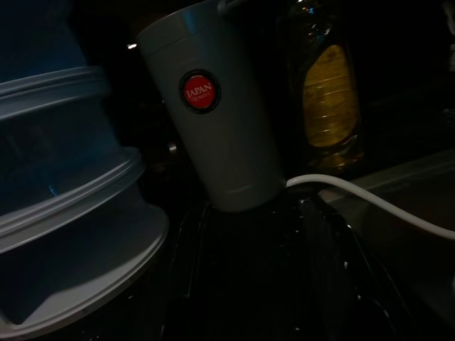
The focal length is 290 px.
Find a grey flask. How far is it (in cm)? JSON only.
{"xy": [212, 114], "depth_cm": 32.7}
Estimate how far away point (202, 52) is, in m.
0.305
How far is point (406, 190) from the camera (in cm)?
37.8
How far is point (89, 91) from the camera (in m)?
0.282
